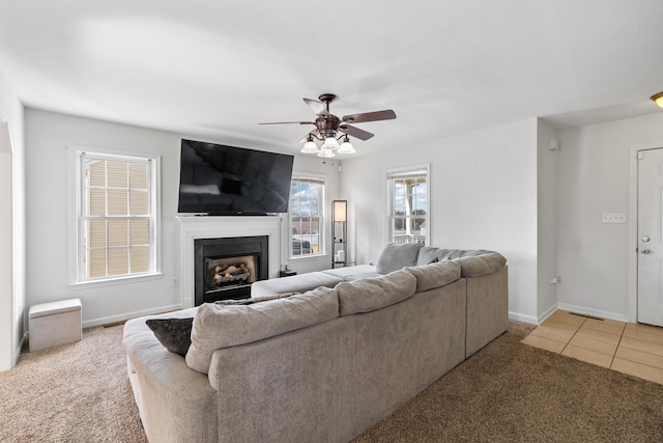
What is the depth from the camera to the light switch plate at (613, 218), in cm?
374.5
